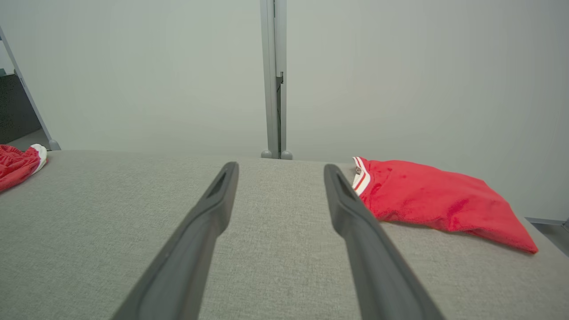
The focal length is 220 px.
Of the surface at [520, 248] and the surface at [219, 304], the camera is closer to the surface at [219, 304].
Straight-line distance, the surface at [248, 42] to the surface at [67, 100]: 76.7 centimetres.
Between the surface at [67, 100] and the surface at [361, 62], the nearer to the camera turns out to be the surface at [361, 62].
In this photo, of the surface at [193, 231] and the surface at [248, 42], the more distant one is the surface at [248, 42].
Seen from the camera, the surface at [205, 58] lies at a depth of 64.8 centimetres.
